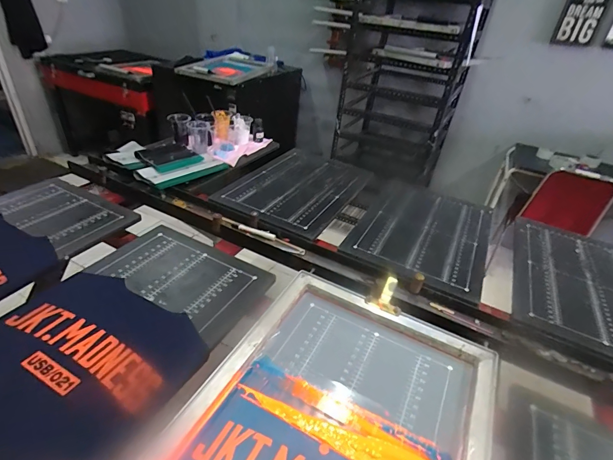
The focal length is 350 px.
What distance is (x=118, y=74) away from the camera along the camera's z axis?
2.142m

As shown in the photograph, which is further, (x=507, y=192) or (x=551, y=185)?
(x=507, y=192)

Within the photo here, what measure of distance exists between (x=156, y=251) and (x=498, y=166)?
2.119 m

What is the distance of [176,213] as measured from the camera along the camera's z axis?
1076 mm

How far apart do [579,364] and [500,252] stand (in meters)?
1.647

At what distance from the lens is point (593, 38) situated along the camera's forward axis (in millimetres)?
1713

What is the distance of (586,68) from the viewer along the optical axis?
178.6 centimetres

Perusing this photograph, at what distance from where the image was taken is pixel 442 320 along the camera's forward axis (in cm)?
81.2

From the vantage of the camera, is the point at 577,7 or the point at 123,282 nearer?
the point at 123,282

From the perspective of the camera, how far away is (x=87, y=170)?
112.7cm

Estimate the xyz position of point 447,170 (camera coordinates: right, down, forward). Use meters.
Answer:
(0.912, -0.382, 2.268)

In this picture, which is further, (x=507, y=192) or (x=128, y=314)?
(x=507, y=192)

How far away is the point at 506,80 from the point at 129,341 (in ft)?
7.128

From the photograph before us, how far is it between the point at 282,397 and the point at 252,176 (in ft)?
2.793

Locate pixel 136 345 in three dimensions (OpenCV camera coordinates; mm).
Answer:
(-338, 231, 698)

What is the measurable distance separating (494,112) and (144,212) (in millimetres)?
1962

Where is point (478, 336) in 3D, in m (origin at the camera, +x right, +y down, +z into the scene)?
(0.381, 0.235, 0.780)

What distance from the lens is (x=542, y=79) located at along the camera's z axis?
6.138 ft

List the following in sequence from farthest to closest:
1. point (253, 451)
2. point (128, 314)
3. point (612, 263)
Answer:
point (612, 263), point (128, 314), point (253, 451)

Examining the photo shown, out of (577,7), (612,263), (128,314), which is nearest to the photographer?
(128,314)

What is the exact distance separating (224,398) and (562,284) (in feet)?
3.082

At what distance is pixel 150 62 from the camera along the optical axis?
232.5 cm

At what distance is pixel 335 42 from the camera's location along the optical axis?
7.278 feet
